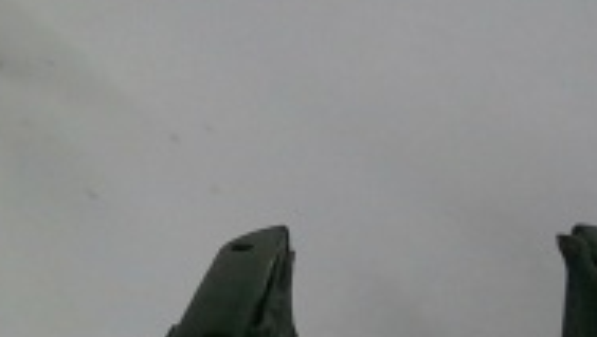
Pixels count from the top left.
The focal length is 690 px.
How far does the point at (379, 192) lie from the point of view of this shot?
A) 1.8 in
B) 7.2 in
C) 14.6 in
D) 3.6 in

B) 7.2 in

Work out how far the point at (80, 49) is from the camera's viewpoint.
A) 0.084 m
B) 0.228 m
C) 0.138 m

B) 0.228 m

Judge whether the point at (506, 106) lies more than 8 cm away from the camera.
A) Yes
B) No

A) Yes

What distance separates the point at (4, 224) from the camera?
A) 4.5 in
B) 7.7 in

B) 7.7 in

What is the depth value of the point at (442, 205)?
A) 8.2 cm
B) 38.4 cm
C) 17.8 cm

C) 17.8 cm

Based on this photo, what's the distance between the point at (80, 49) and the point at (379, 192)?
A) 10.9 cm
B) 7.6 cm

A) 10.9 cm

